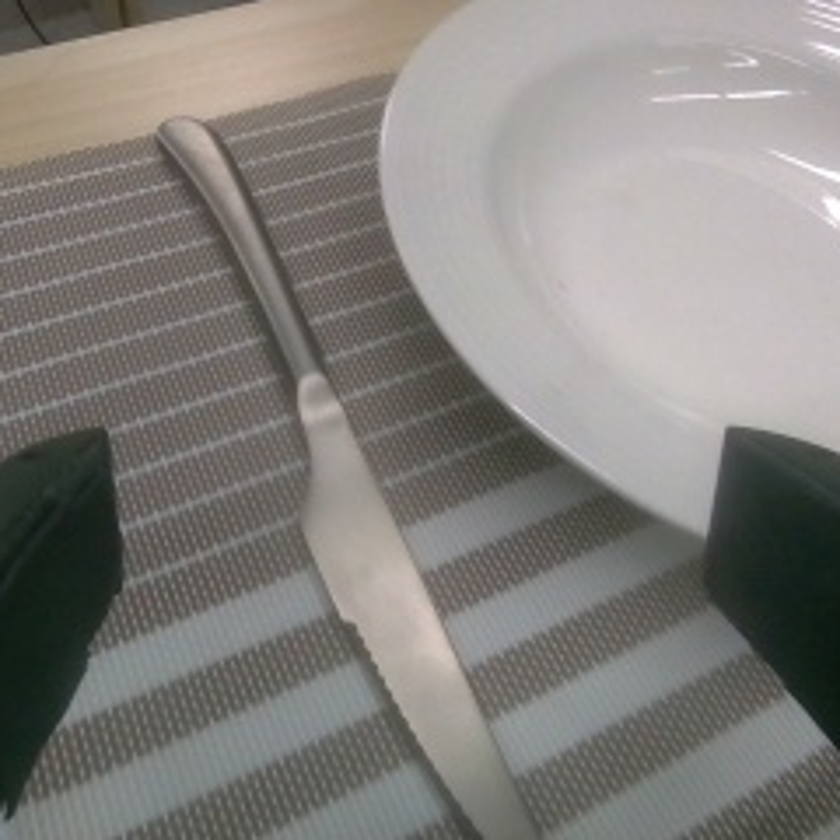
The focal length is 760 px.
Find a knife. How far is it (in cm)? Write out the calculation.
Pixel: (369, 568)
Edge pixels: (306, 498), (370, 470)
Size in the image = sqrt((370 - 306)^2 + (498 - 470)^2) = 70 px
True size ≈ 1.7 cm
Distance = focal length * true size / size in the image = 760 * 1.7 / 70 = 18.5 cm
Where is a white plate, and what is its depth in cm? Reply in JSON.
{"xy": [733, 197], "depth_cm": 23.4}
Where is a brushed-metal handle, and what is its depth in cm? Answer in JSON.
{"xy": [194, 145], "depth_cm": 22.7}
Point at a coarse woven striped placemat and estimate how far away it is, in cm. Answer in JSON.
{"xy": [75, 306], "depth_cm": 20.2}
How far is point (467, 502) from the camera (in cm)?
18.1
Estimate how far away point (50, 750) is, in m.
0.15
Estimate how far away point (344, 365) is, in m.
0.20
